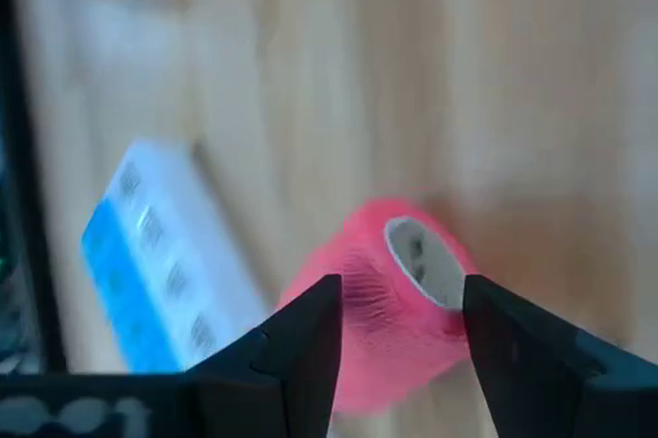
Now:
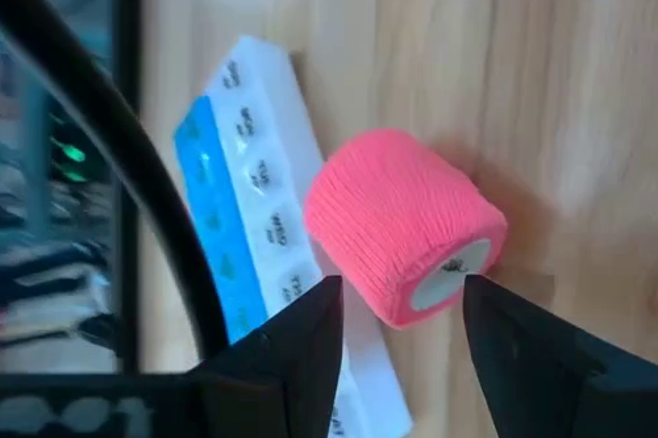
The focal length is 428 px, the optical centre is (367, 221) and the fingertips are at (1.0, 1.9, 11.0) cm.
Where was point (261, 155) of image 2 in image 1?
[175, 258]
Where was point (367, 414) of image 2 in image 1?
out of view
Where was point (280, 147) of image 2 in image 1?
[194, 250]
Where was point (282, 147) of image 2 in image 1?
[195, 250]
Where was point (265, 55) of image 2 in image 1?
[162, 155]
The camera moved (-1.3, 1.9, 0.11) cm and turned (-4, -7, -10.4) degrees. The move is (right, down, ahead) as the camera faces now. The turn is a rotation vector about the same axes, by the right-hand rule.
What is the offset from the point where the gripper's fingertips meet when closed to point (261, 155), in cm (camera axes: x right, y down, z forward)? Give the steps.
Same point in image 1: (175, 258)
Lens distortion: small
With the camera's turn undone = (175, 258) rotated by (4, 7, 10.4) degrees = (234, 198)
Shift in y = 198 - 155 = 43 px
Pixels from centre = 198 - 221 = -23 px
Depth = (focal length * move down - pixels from centre * move ahead) / shift = (428 * 1.9 - (-23) * 0.11) / 43 = (813.2 - (-2.53)) / 43 = 815.73 / 43 = 19.0 cm
Right of the camera = (x - centre x) * depth / focal length = (261 - 367) * 19.0 / 428 = -4.7 cm
Down from the camera = (y - centre y) * depth / focal length = (155 - 221) * 19.0 / 428 = -2.9 cm
From the fingertips = (right, down, depth) - fingertips = (-4.7, -2.9, 19.0) - (1.0, 1.9, 11.0) = (-5.7, -4.8, 8.0) cm
Between the fingers? no
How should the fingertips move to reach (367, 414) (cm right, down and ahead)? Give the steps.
Same point in image 1: out of view, so can't triangulate
Estimated depth: about 15.9 cm
Right of the camera = (x - centre x) * depth / focal length = (367 - 367) * 15.9 / 428 = 0.0 cm
Down from the camera = (y - centre y) * depth / focal length = (414 - 221) * 15.9 / 428 = 7.2 cm
From the fingertips = (right, down, depth) - fingertips = (0.0, 7.2, 15.9) - (1.0, 1.9, 11.0) = (-1.0, 5.3, 4.9) cm
Between the fingers? no
